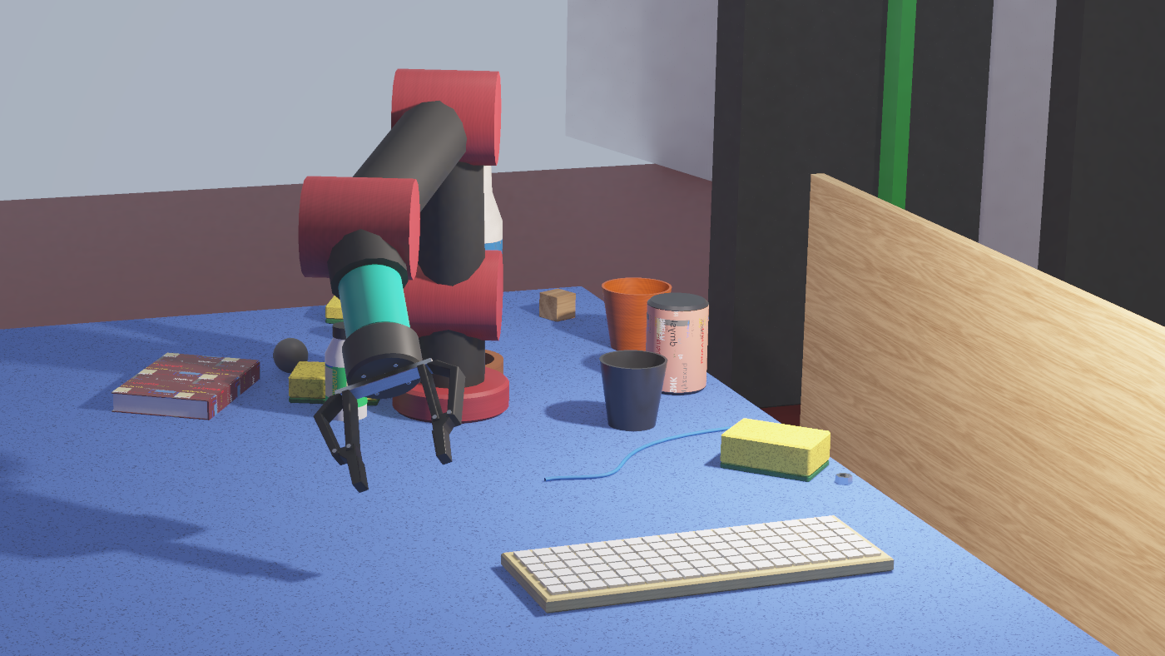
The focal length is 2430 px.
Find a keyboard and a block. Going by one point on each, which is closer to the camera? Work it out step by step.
Keyboard: pixel (693, 563), depth ≈ 231.7 cm
Block: pixel (557, 305), depth ≈ 320.9 cm
Depths: 231.7 < 320.9
Closer: keyboard
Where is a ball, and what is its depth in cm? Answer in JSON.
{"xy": [290, 354], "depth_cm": 294.0}
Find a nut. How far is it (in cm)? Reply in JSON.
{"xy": [844, 479], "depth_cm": 259.6}
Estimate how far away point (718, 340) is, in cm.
528.9
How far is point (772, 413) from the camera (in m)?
5.254
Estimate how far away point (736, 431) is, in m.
2.643
